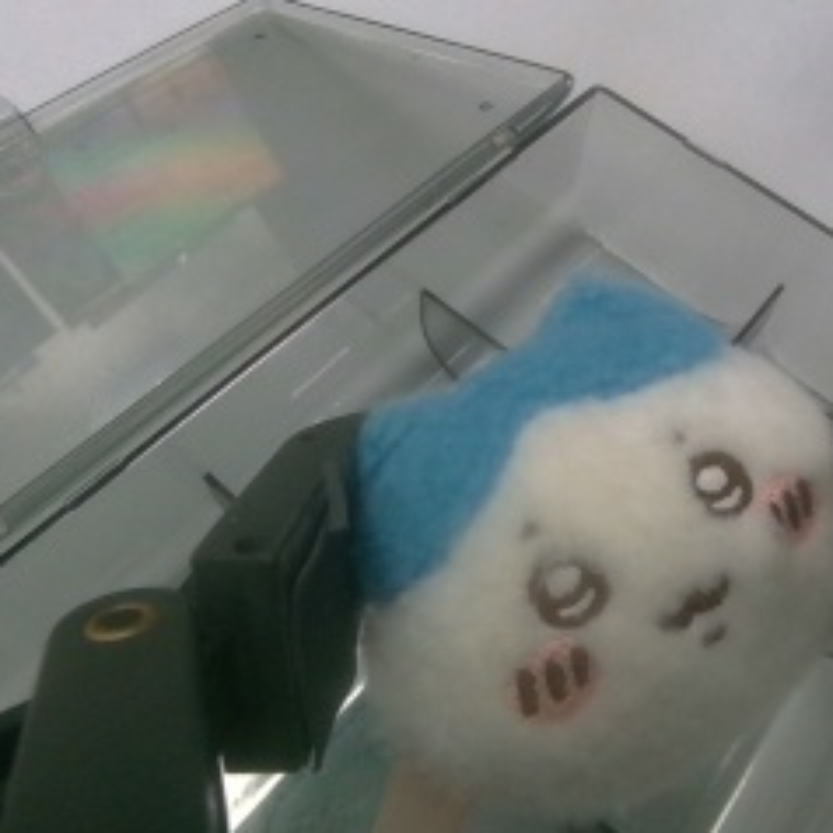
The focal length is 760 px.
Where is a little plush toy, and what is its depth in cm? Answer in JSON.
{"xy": [607, 565], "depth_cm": 6.9}
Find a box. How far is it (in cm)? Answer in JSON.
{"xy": [120, 295], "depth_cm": 18.4}
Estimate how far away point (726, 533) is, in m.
0.071
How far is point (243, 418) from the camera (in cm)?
15.1
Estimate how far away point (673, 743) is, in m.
0.072
